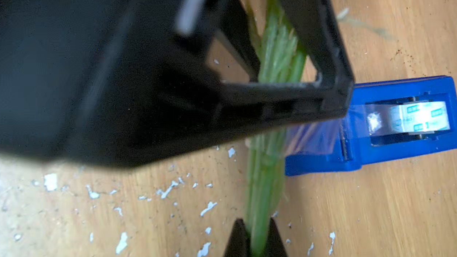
the blue tape dispenser located at column 403, row 121 horizontal side vs hand: right
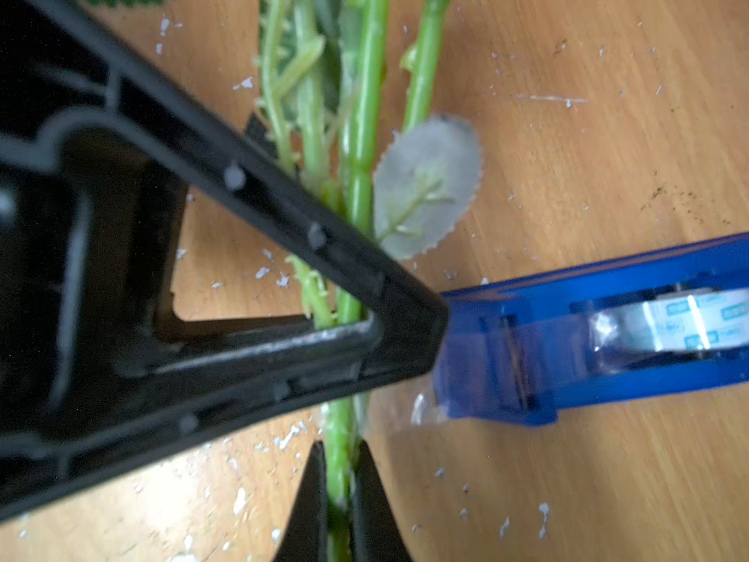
the blue tape dispenser located at column 657, row 322 horizontal side vs hand: right
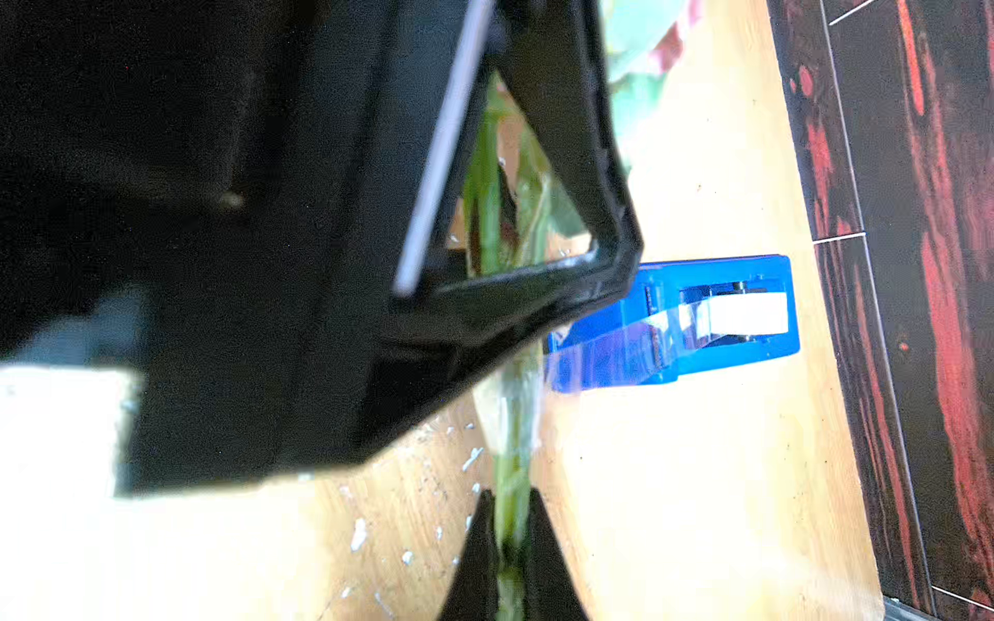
the blue tape dispenser located at column 702, row 315 horizontal side vs hand: right
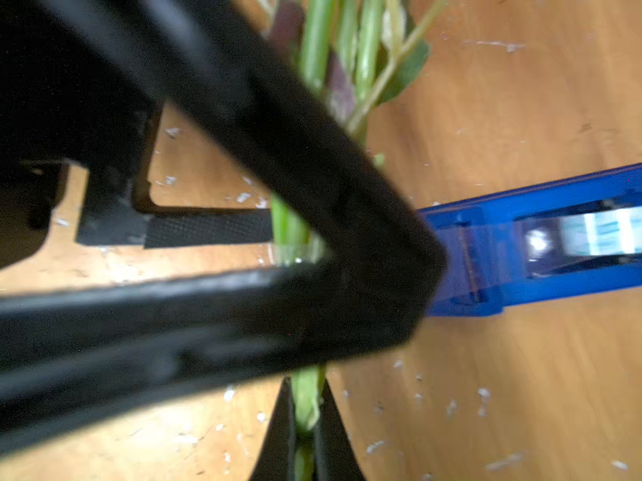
the blue tape dispenser located at column 584, row 234 horizontal side vs hand: right
